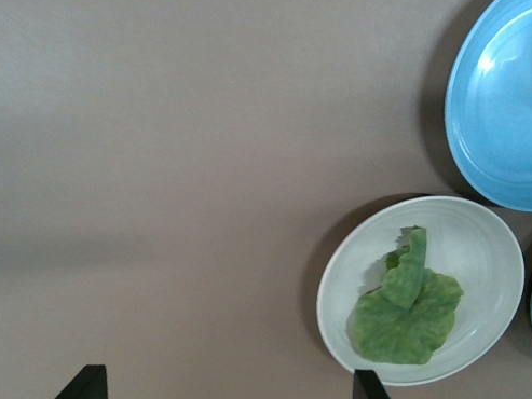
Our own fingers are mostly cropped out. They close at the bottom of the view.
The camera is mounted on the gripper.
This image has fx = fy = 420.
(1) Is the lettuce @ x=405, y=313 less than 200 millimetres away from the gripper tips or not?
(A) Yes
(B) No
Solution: B
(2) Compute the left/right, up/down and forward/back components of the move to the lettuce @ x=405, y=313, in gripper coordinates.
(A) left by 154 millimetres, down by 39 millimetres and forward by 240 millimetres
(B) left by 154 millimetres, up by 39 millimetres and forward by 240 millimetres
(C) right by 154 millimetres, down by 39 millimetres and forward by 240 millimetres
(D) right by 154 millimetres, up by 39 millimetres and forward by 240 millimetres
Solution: C
